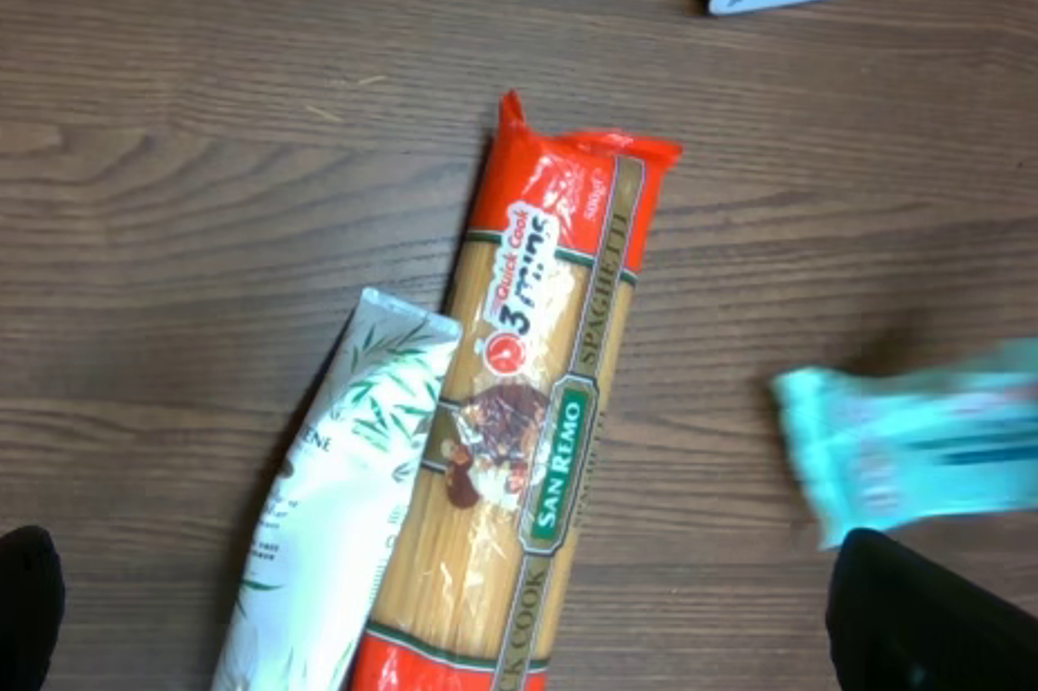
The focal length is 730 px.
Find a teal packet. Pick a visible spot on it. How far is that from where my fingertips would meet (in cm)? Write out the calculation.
Where the fingertips would meet: pixel (427, 570), depth ≈ 9.5 cm
Teal packet: pixel (940, 441), depth ≈ 31.8 cm
Ahead = object depth - fingertip depth = 31.8 - 9.5 = 22.3 cm
Right of the fingertips ≈ 22.5 cm
Down from the fingertips ≈ 2.3 cm
Straight-line distance = sqrt(ahead^2 + right^2 + down^2) = sqrt(22.3^2 + 22.5^2 + 2.3^2) = 31.8 cm
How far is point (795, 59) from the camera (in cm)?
38.6
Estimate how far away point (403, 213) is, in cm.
34.9
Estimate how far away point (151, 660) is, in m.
0.322
